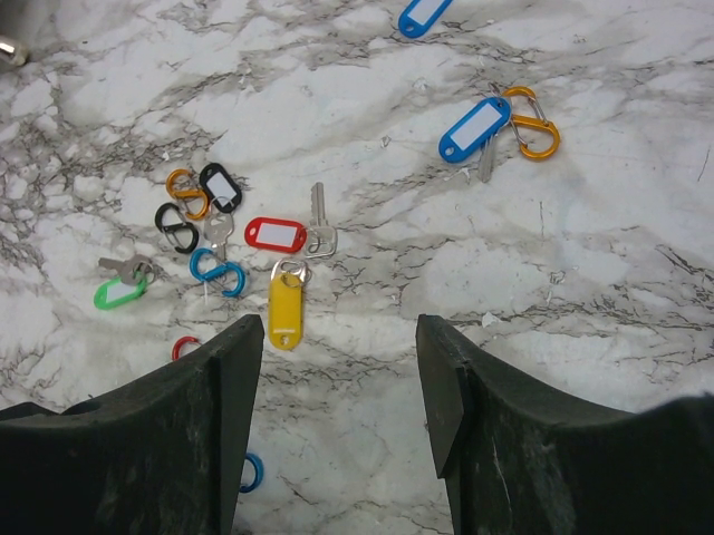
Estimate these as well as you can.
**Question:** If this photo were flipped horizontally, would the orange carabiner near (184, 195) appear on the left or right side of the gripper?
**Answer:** Right

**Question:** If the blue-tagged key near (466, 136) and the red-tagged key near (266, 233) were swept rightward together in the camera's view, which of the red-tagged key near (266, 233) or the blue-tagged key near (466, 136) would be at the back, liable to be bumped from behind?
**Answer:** The red-tagged key

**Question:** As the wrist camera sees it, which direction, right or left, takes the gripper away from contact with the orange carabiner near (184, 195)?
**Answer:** Right

